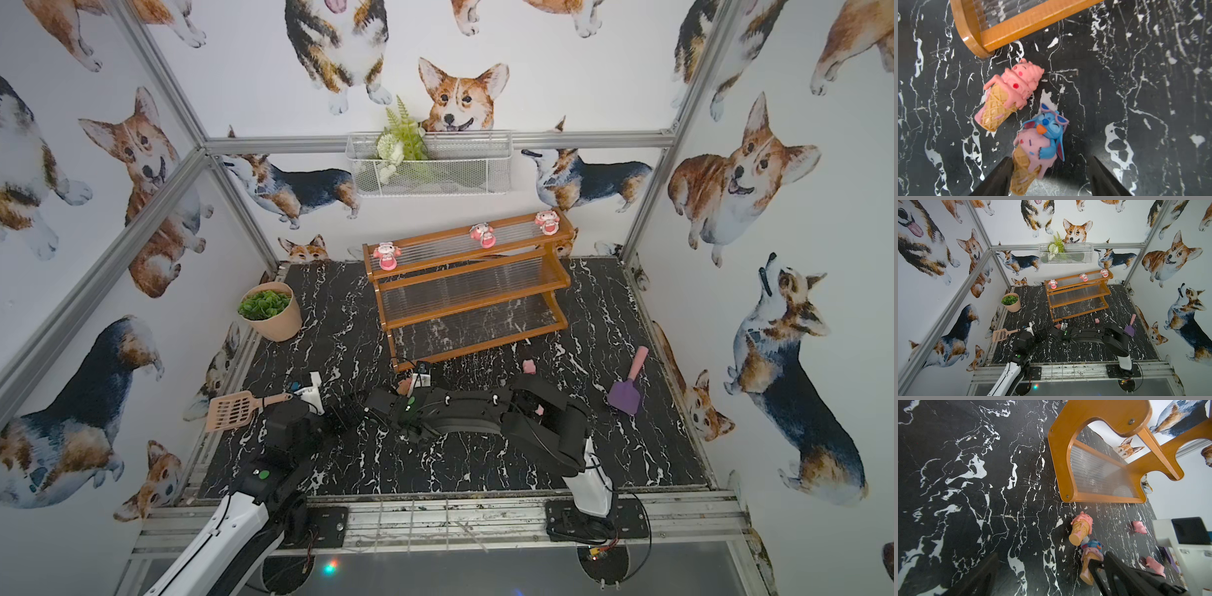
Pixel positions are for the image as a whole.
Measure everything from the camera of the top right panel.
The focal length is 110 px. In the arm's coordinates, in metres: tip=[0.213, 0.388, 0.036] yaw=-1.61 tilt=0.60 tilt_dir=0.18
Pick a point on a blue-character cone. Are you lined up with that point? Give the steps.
Blue-character cone: pixel (1037, 146)
Spot straight below the gripper: (1051, 162)
Gap right in the picture ~ -0.009 m
Gap up in the picture ~ 0.016 m
Picture right, in the arm's axes = (cos(yaw), sin(yaw)) = (cos(-1.61), sin(-1.61)) = (-0.039, -0.999)
Picture up, in the arm's axes = (-sin(yaw), cos(yaw)) = (0.999, -0.039)
Move = gap right * picture right + gap up * picture up = -0.009 * (-0.039, -0.999) + 0.016 * (0.999, -0.039) = (0.016, 0.008) m
Goal = tip + move = (0.213, 0.388) + (0.016, 0.008) = (0.229, 0.396) m
Length of the move = sqrt(0.016**2 + 0.008**2) = 0.018 m
Lined up (within 0.02 m)? 0.018 < 0.02, so yes
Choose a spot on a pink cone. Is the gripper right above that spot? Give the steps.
Pink cone: pixel (1010, 95)
Spot straight below the gripper: (1051, 162)
Gap right in the picture ~ -0.035 m
Gap up in the picture ~ 0.053 m
Picture right, in the arm's axes = (cos(yaw), sin(yaw)) = (cos(-1.61), sin(-1.61)) = (-0.039, -0.999)
Picture up, in the arm's axes = (-sin(yaw), cos(yaw)) = (0.999, -0.039)
Move = gap right * picture right + gap up * picture up = -0.035 * (-0.039, -0.999) + 0.053 * (0.999, -0.039) = (0.054, 0.033) m
Goal = tip + move = (0.213, 0.388) + (0.054, 0.033) = (0.267, 0.421) m
Length of the move = sqrt(0.054**2 + 0.033**2) = 0.063 m
Lined up (within 0.02 m)? 0.063 >= 0.02, so no
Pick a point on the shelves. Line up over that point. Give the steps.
Shelves: pixel (1016, 23)
Spot straight below the gripper: (1051, 162)
Gap right in the picture ~ -0.036 m
Gap up in the picture ~ 0.125 m
Picture right, in the arm's axes = (cos(yaw), sin(yaw)) = (cos(-1.61), sin(-1.61)) = (-0.039, -0.999)
Picture up, in the arm's axes = (-sin(yaw), cos(yaw)) = (0.999, -0.039)
Move = gap right * picture right + gap up * picture up = -0.036 * (-0.039, -0.999) + 0.125 * (0.999, -0.039) = (0.126, 0.031) m
Goal = tip + move = (0.213, 0.388) + (0.126, 0.031) = (0.339, 0.419) m
Length of the move = sqrt(0.126**2 + 0.031**2) = 0.130 m
Lined up to begin with (within 0.02 m)? 0.130 >= 0.02, so no
